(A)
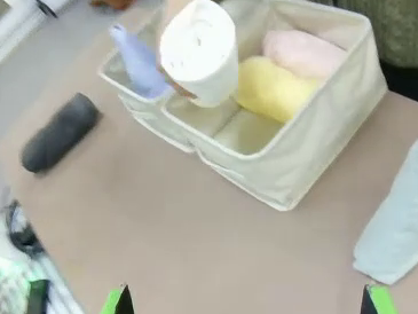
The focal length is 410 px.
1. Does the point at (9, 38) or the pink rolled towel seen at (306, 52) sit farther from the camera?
the point at (9, 38)
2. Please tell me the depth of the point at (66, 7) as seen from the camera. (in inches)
155.8 inches
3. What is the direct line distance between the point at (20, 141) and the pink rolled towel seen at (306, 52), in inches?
31.2 inches
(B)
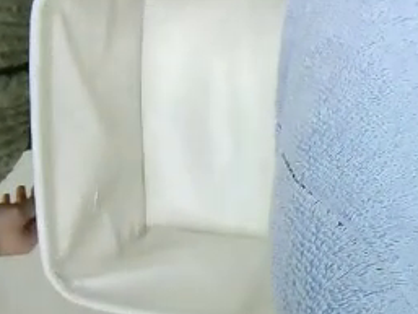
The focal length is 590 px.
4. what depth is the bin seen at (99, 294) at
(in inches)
15.3 inches
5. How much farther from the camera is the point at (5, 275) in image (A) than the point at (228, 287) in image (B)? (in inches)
23.0 inches
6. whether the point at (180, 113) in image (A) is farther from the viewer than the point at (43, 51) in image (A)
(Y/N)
N
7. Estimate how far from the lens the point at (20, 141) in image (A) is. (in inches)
41.5 inches
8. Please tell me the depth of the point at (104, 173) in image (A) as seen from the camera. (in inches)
32.3 inches
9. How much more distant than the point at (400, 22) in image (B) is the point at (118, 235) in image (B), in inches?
12.6 inches
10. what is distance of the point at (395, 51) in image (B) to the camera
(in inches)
5.2 inches
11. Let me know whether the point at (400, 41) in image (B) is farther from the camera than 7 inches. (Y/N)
N
